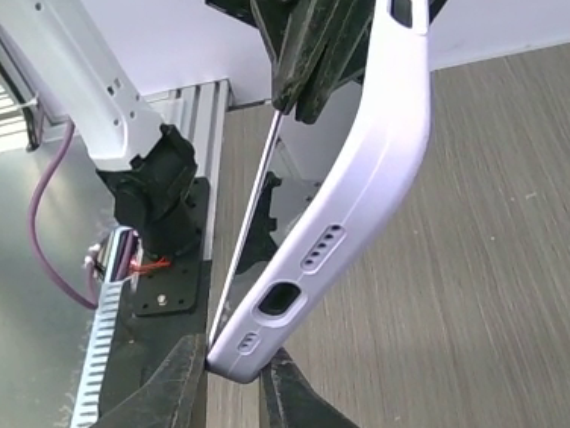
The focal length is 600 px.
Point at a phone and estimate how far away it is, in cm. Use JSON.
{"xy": [370, 178], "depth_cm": 8.7}
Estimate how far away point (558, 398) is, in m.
0.461
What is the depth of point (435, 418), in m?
0.478
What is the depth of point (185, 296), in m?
0.616
